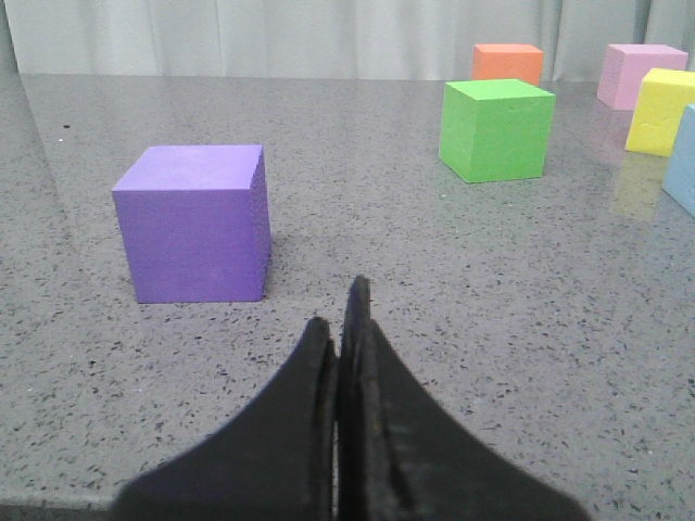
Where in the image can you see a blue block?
[683, 168]

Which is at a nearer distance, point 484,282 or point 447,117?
point 484,282

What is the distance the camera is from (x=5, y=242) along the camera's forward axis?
31.3 centimetres

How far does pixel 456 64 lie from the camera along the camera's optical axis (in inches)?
28.23

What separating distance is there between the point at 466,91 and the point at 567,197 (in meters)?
0.104

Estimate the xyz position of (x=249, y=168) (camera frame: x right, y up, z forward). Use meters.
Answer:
(-0.047, 0.032, 0.253)

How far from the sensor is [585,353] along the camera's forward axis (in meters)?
0.226

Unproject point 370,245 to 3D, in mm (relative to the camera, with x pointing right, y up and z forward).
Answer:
(13, -5, 309)

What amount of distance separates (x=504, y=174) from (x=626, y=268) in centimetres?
13.0

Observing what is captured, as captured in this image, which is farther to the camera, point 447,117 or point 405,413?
point 447,117

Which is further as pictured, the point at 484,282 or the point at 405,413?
the point at 484,282

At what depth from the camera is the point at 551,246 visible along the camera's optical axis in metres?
0.308

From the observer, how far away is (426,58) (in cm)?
71.5

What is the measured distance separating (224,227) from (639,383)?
183 mm

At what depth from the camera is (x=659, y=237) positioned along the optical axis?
0.320m

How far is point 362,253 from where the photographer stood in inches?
11.87

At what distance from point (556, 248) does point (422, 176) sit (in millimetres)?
129

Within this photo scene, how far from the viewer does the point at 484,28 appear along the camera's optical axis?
696mm
